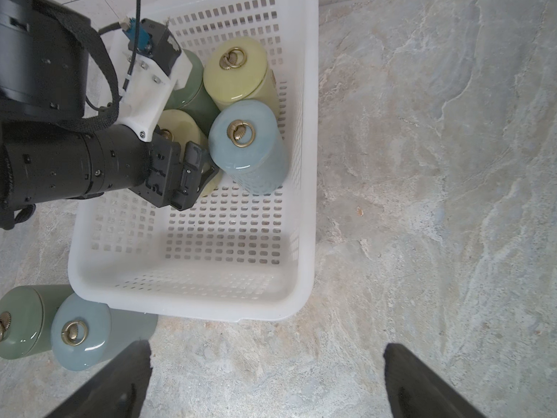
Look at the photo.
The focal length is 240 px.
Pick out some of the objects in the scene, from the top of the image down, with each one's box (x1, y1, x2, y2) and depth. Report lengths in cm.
1. yellow jar: [203, 37, 279, 118]; 27.5 cm
2. green jar: [165, 49, 220, 137]; 30.1 cm
3. light blue jar: [208, 100, 289, 195]; 25.4 cm
4. yellow jar: [157, 109, 223, 197]; 28.0 cm
5. light blue jar: [51, 293, 158, 371]; 26.0 cm

